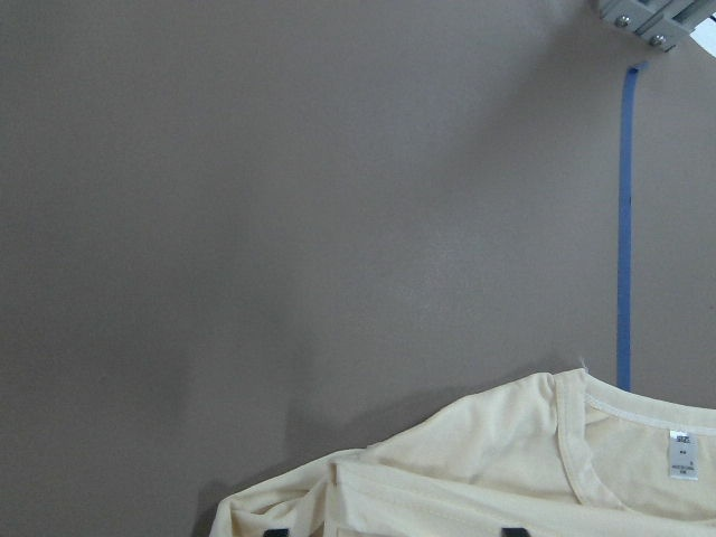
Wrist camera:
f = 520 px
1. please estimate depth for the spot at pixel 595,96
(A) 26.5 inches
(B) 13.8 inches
B
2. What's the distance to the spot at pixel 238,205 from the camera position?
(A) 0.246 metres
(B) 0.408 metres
A
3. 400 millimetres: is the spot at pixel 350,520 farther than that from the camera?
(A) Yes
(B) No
B
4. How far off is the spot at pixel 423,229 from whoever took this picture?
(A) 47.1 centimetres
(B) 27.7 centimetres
B
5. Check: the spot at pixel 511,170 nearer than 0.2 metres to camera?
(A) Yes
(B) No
B
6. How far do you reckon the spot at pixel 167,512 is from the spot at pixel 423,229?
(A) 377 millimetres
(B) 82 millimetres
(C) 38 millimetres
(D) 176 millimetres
D
